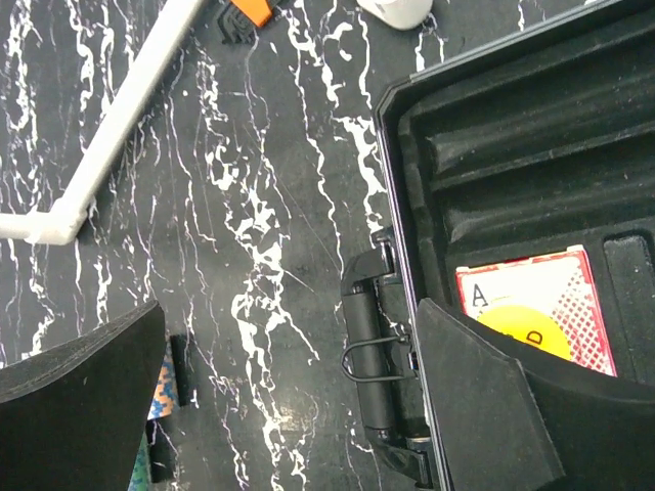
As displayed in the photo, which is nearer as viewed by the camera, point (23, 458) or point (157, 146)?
point (23, 458)

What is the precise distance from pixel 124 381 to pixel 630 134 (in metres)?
0.254

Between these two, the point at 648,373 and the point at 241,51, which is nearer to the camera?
the point at 648,373

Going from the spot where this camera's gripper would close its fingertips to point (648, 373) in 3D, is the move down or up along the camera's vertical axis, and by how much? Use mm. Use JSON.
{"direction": "down", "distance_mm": 42}

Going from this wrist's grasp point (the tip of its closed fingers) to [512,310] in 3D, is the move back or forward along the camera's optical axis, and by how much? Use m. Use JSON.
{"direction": "forward", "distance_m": 0.086}

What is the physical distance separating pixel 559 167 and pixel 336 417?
21.9 cm

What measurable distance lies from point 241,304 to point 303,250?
75mm

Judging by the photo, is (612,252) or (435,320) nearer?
(435,320)

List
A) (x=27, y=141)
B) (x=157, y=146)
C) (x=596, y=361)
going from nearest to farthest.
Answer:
(x=596, y=361) → (x=157, y=146) → (x=27, y=141)

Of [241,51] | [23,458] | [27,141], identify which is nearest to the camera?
[23,458]

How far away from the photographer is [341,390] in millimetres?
322

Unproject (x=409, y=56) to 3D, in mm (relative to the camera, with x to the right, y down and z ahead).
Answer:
(56, -130, 310)

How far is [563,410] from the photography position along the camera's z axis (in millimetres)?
70

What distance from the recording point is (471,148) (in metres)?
0.279

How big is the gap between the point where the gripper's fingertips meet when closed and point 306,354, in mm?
198

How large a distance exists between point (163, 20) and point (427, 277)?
333 mm

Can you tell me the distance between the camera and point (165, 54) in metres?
0.403

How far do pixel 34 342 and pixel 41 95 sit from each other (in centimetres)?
30.7

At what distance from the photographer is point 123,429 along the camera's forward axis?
107mm

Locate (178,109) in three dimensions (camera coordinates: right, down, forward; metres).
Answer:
(-0.142, -0.129, 0.414)

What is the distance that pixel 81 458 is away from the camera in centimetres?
8.5

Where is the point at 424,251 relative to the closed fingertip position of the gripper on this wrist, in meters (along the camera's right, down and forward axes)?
(0.067, -0.017, 0.108)

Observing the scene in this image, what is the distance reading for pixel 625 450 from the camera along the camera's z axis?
0.190 feet

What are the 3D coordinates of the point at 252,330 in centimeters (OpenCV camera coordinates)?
(-6.2, 7.0, 36.0)

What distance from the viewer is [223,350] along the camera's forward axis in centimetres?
37.4

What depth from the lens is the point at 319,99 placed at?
0.342 m

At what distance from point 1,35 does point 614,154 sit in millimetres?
740
